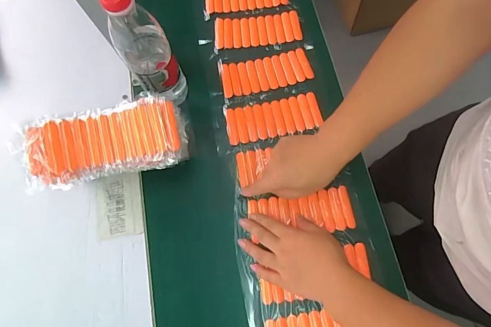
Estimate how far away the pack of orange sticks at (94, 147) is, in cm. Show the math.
Opposite edges: (23, 159), (186, 126)
Physical span: about 21.9 cm
Span in pixels = sqrt((186 - 23)^2 + (159 - 126)^2) = 166 px
Focal length: about 320 px
Depth = focal length * physical span / span in pixels = 320 * 21.9 / 166 = 42.2 cm
